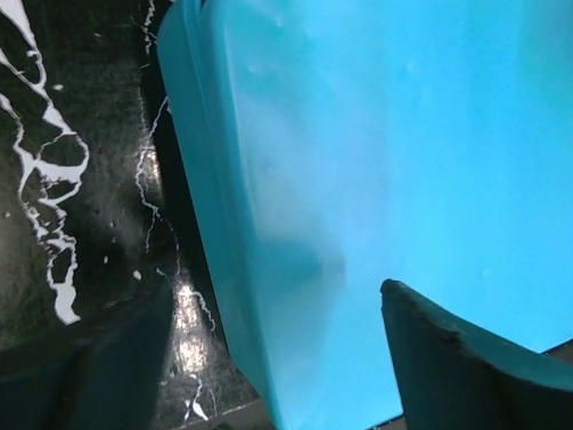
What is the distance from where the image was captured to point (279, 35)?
0.140m

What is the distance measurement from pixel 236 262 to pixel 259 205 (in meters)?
0.022

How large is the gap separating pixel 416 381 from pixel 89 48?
6.72 inches

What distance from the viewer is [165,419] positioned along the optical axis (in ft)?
0.689

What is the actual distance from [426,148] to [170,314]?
112mm

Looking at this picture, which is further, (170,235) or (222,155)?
(170,235)

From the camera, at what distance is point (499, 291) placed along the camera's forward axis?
0.655 ft

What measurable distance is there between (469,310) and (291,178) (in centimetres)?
10.6

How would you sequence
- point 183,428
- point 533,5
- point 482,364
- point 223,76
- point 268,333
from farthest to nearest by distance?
point 183,428 → point 533,5 → point 268,333 → point 223,76 → point 482,364

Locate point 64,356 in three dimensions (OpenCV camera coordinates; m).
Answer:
(-0.040, 0.026, 0.079)

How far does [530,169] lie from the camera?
197 mm

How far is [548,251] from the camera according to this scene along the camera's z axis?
0.209m

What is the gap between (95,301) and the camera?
191 millimetres

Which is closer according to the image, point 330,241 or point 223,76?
point 223,76

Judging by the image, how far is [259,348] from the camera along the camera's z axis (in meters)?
0.160

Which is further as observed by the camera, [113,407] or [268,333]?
[268,333]

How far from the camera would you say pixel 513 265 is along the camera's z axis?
0.201 meters

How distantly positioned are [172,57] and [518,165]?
5.93 inches

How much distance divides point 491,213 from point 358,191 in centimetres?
6.9

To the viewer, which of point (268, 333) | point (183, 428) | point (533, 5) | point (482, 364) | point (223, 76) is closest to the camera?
point (482, 364)

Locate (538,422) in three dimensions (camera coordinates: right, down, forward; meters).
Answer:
(0.035, 0.029, 0.061)

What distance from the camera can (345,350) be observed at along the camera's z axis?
0.564 feet

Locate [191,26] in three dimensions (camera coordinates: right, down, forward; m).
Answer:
(-0.029, -0.058, 0.138)
